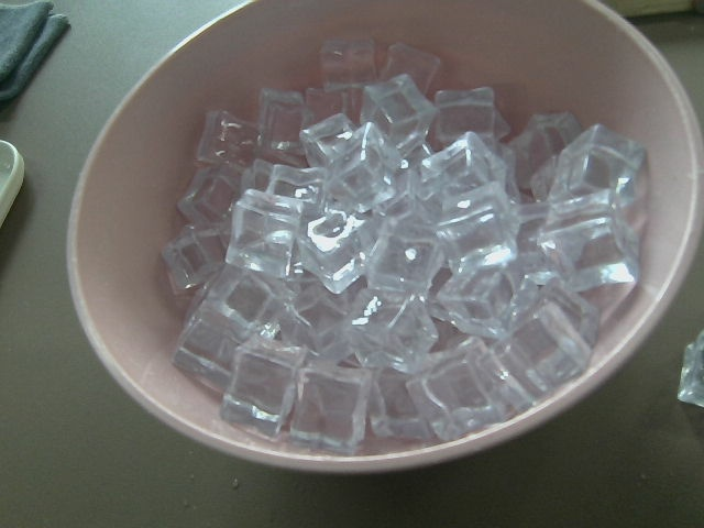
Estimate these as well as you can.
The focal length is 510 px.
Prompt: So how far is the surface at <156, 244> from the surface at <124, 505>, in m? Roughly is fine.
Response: about 0.11 m

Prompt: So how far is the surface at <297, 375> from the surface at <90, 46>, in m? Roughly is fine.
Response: about 0.36 m

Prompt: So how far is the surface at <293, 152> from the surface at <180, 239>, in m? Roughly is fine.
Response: about 0.06 m

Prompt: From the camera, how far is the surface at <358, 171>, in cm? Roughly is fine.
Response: about 20 cm

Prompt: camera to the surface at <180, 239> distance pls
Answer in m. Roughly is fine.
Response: about 0.21 m

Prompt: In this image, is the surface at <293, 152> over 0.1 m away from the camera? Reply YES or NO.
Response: YES

